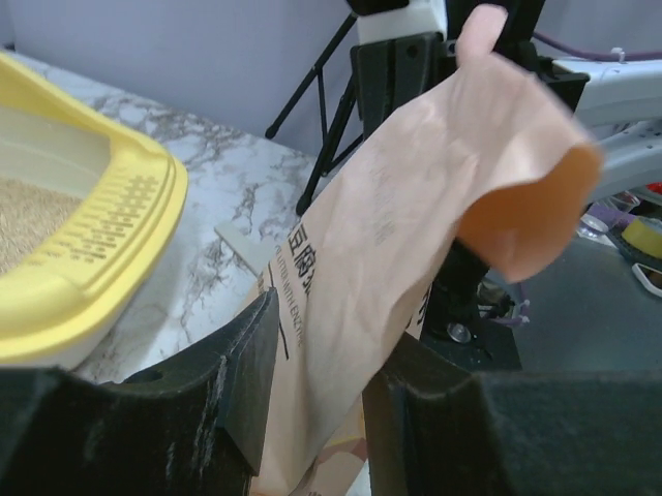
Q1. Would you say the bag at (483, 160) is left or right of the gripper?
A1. right

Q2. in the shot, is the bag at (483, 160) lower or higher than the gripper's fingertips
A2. higher

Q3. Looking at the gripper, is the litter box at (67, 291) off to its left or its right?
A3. left

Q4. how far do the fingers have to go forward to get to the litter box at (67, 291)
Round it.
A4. 0.05 meters

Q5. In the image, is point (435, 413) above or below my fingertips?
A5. below

